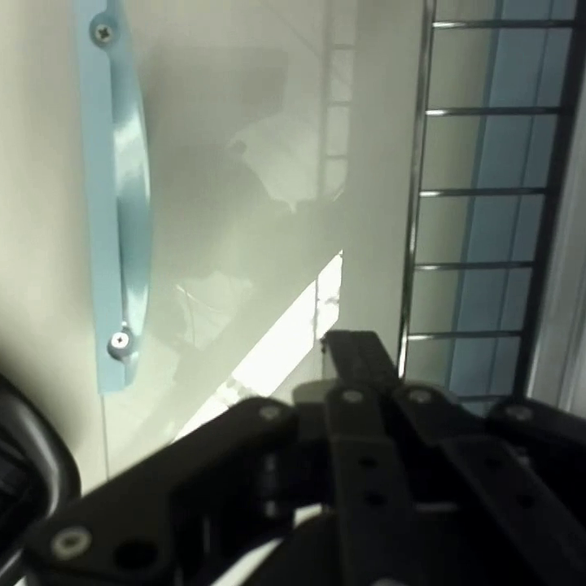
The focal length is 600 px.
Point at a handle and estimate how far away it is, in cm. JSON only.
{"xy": [111, 94], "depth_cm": 17.8}
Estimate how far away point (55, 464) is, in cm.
23.6
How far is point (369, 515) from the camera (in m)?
0.085
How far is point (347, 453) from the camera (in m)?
0.100
